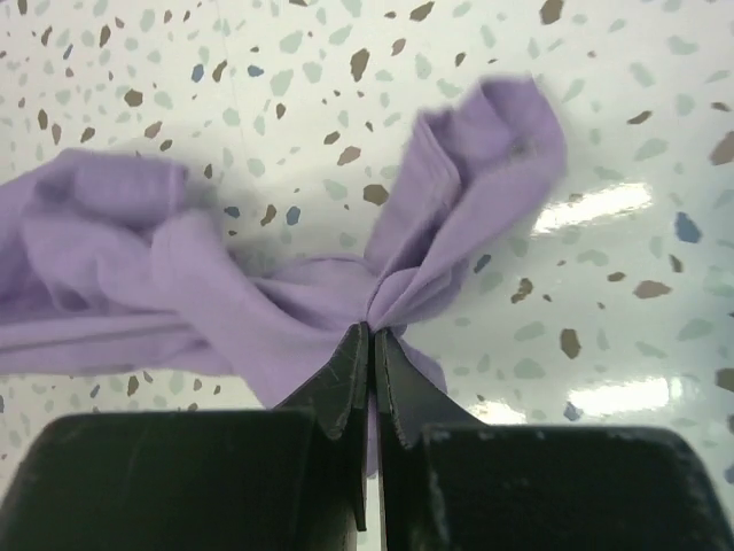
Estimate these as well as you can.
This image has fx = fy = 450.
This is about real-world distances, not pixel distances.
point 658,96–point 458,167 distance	13.5 cm
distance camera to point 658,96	28.9 cm
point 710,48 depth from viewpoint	28.1 cm
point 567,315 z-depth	30.7 cm
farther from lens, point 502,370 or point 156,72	Point 156,72
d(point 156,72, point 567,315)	40.1 cm
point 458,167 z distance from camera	31.6 cm
